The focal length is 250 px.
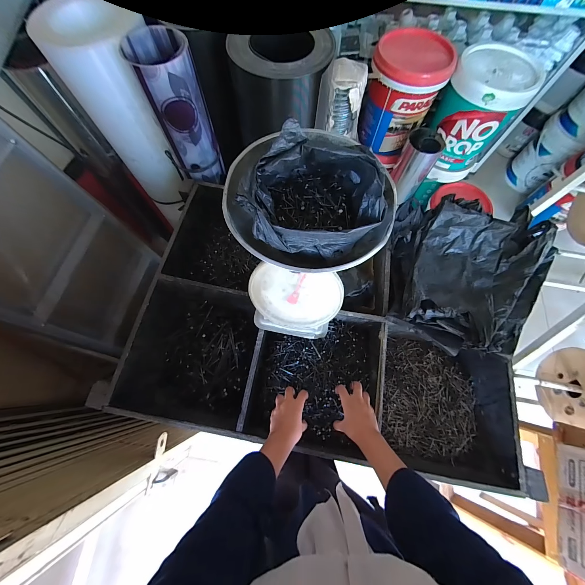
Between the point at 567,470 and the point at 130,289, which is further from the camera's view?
the point at 130,289

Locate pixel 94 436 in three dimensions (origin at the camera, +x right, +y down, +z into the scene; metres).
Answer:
(-0.593, 0.433, 0.745)

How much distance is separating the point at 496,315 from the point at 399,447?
0.389m

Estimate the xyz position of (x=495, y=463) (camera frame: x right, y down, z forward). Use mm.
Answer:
(454, 383, 557)

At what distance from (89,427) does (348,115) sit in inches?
50.19

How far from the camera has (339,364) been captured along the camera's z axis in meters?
0.613

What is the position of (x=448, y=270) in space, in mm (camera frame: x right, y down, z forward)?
(361, -51, 577)

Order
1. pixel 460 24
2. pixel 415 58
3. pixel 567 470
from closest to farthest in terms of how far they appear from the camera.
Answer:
pixel 567 470
pixel 415 58
pixel 460 24

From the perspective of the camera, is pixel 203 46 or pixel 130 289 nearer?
pixel 203 46

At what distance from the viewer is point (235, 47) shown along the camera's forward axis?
0.513 meters

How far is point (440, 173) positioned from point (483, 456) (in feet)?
4.037

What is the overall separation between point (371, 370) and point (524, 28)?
1738 mm

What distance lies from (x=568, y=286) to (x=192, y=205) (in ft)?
6.785

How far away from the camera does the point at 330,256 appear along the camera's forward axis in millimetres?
330

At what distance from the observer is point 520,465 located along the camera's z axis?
19.79 inches

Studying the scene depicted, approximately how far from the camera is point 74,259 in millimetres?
889

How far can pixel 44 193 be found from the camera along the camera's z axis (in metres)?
0.770

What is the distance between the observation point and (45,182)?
76.8cm

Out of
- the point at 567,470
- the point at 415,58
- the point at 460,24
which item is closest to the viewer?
the point at 567,470

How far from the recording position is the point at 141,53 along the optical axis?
21.94 inches

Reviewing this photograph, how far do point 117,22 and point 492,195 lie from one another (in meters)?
2.355

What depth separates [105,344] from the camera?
112.0 cm

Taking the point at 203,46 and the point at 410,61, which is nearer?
the point at 203,46
